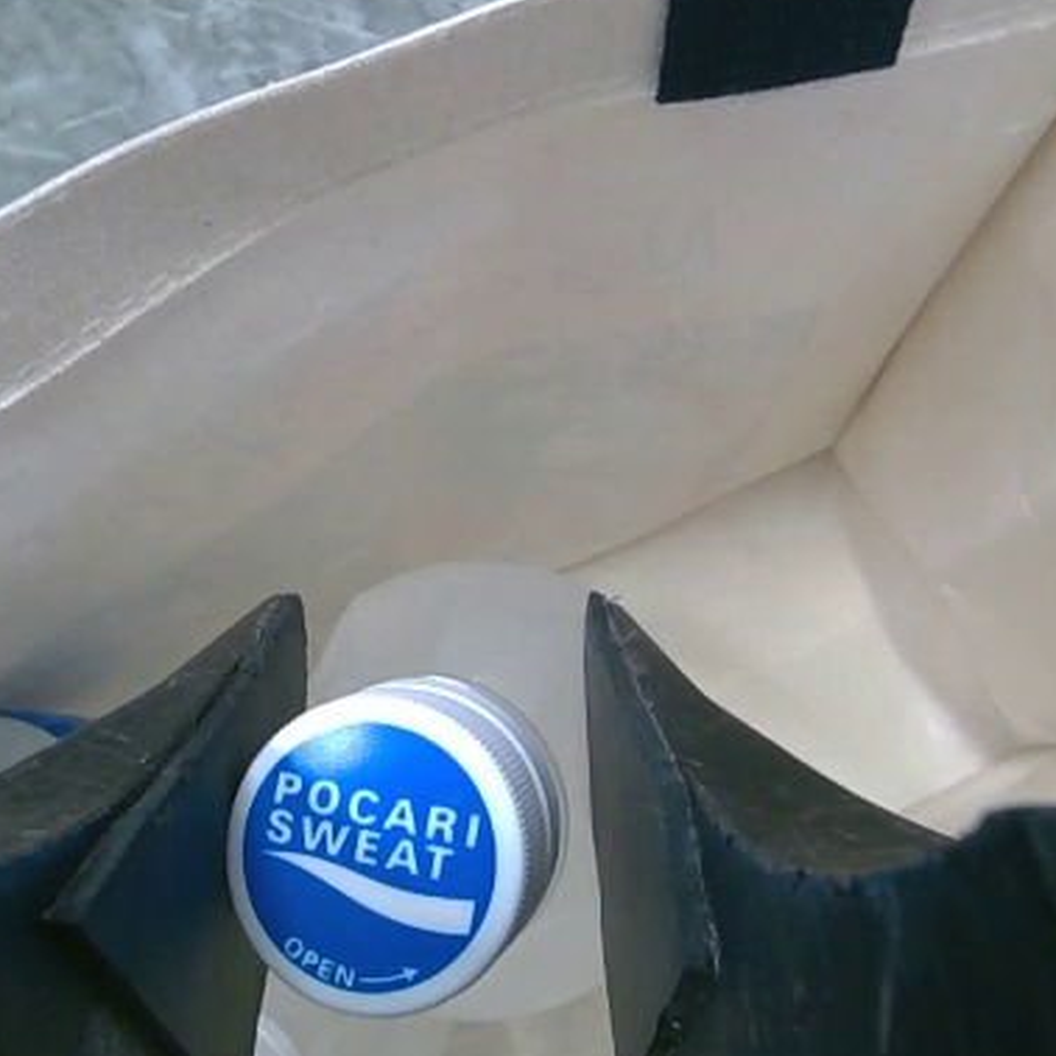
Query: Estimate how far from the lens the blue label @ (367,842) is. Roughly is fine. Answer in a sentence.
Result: Along the camera's viewing axis, the blue label @ (367,842) is 0.10 meters out.
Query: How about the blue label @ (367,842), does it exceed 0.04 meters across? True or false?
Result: false
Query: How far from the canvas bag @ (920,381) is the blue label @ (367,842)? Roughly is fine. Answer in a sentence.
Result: The blue label @ (367,842) and the canvas bag @ (920,381) sit about 0.25 meters from each other.
